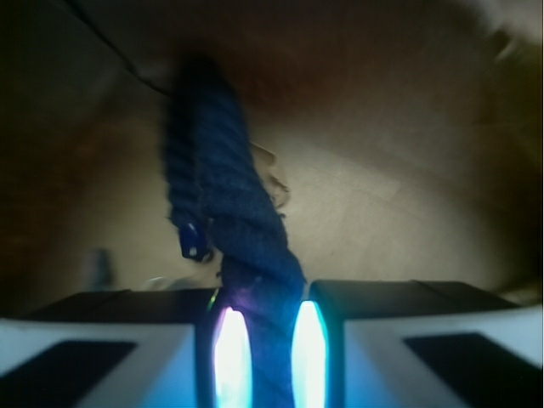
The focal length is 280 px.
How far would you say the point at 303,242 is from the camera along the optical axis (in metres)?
0.138

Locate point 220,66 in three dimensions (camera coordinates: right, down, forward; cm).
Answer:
(-1.7, -6.2, 12.0)

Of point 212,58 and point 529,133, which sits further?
point 212,58

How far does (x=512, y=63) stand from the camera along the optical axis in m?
0.064

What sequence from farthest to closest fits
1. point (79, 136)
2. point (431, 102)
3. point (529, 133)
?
point (79, 136) > point (431, 102) > point (529, 133)

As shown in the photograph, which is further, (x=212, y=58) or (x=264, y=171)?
(x=264, y=171)

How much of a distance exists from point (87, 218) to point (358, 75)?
146 millimetres

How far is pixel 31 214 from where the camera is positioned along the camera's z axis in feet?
0.435

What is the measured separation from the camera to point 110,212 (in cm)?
14.5

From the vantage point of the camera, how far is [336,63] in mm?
104

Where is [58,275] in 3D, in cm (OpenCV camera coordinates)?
(-10.6, 3.6, 14.2)

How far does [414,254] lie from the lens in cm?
13.3

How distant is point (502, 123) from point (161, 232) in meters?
0.147

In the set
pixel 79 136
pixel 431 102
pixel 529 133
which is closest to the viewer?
pixel 529 133

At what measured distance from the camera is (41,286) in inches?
5.55

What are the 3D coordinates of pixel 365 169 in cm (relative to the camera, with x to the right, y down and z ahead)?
(5.3, -1.9, 13.6)

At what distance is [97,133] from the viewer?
142 mm

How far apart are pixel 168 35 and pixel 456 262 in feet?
0.533

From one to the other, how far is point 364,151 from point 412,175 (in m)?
0.026

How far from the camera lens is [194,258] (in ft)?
0.453

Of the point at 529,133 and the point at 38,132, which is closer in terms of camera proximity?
the point at 529,133

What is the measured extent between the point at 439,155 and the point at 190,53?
0.116 meters

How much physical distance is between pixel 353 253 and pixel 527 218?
0.081 metres
